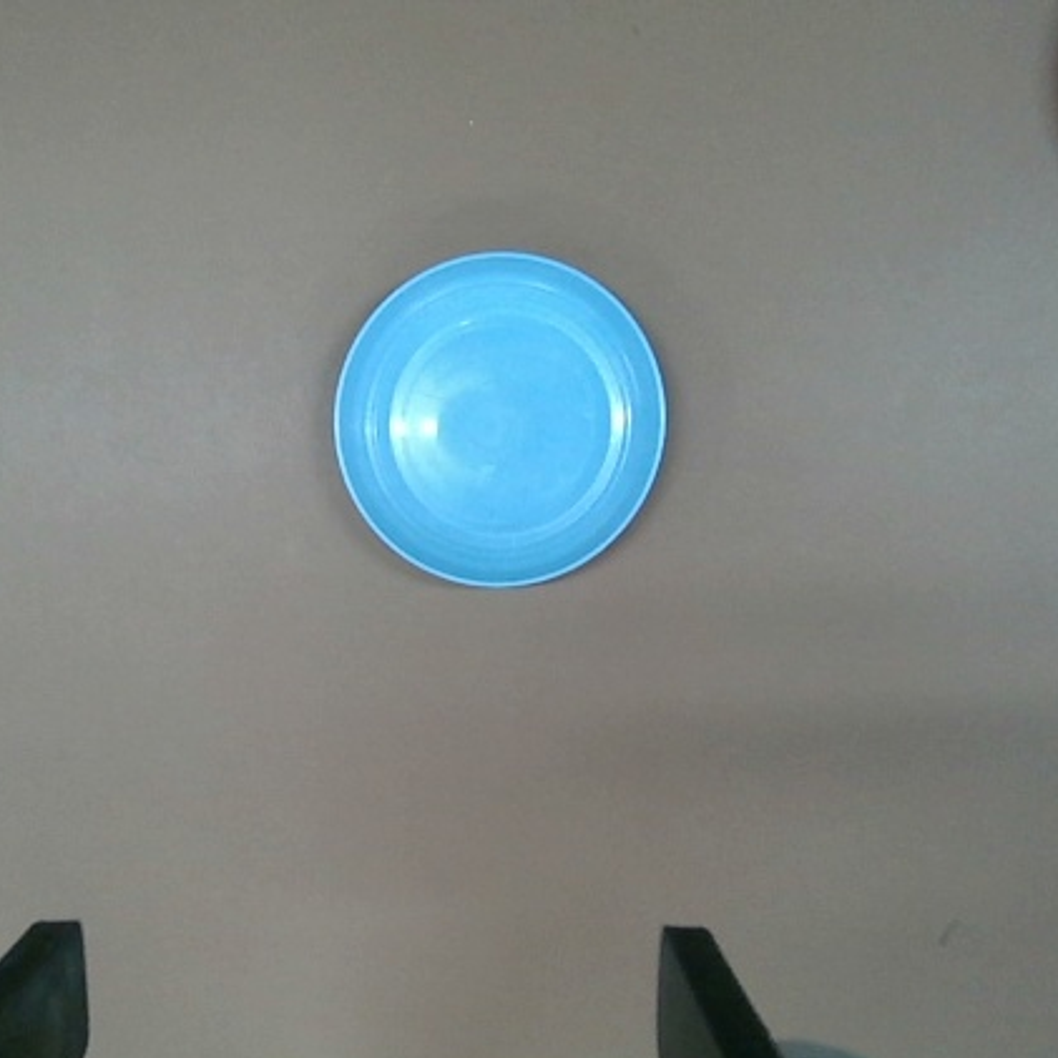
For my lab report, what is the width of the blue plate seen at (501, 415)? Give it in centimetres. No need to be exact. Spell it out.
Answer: twenty centimetres
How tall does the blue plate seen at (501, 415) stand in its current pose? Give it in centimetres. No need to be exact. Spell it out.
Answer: two centimetres
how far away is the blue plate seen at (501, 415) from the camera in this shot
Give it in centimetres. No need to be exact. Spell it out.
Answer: sixty-one centimetres
